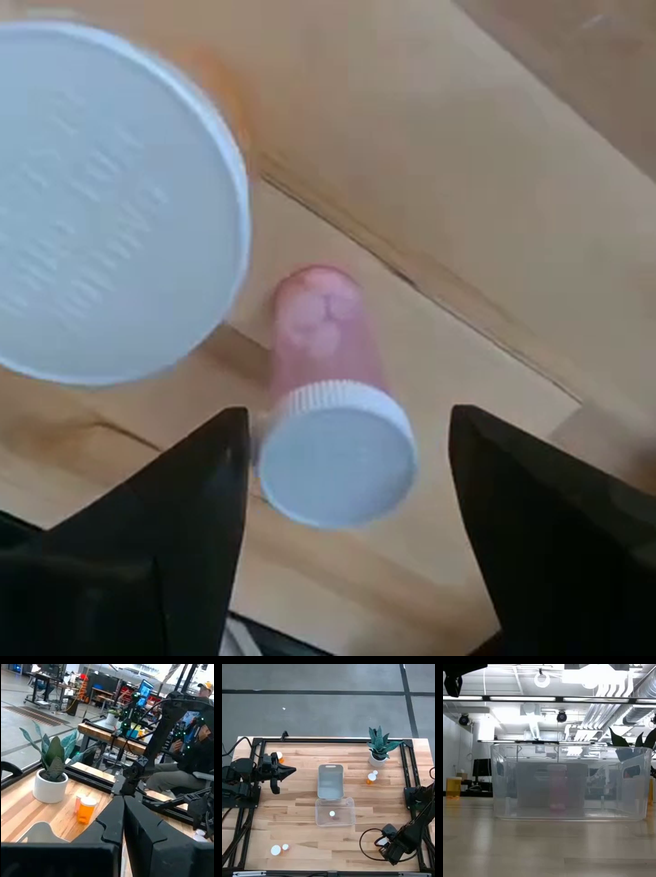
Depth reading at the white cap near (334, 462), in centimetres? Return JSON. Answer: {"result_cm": 9.6}
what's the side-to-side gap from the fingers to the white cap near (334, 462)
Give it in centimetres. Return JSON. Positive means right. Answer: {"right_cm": -0.5}
